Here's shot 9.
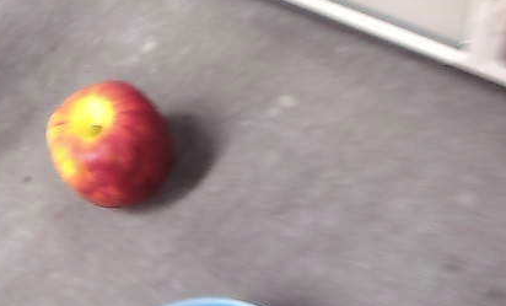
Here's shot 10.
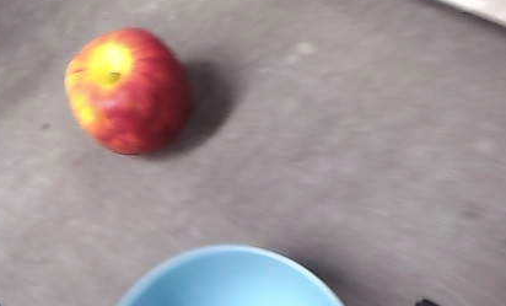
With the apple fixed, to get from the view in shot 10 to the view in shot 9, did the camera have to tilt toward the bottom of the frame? no
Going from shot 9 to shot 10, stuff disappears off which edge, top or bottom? top
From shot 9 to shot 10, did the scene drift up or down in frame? up
